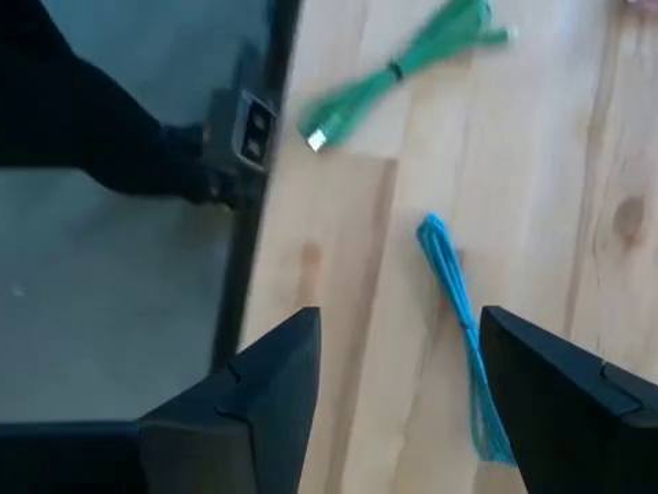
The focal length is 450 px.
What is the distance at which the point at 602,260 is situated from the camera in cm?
27.1

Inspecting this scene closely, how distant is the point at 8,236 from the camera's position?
111.9 cm

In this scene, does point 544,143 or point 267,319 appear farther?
point 267,319

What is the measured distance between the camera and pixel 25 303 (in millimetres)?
1094

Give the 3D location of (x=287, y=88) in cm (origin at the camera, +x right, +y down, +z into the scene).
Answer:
(-3.1, -11.9, 33.6)

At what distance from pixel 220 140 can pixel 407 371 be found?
7.78 inches

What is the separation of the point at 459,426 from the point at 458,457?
2.1 centimetres

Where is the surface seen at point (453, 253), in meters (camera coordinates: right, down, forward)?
(0.083, 0.004, 0.292)

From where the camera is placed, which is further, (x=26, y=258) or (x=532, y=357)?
(x=26, y=258)

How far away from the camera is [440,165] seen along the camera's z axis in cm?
30.3

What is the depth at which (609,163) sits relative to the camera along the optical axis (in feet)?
0.895

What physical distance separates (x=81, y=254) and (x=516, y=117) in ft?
3.365

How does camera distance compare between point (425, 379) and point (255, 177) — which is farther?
point (255, 177)

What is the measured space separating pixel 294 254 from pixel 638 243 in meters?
0.230

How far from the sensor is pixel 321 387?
0.317 m

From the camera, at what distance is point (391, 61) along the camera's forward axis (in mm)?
312

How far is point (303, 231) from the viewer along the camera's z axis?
0.327 meters

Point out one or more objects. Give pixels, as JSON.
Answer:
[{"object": "green cable", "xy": [396, 69]}, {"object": "light blue bundled USB cable", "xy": [458, 309]}]
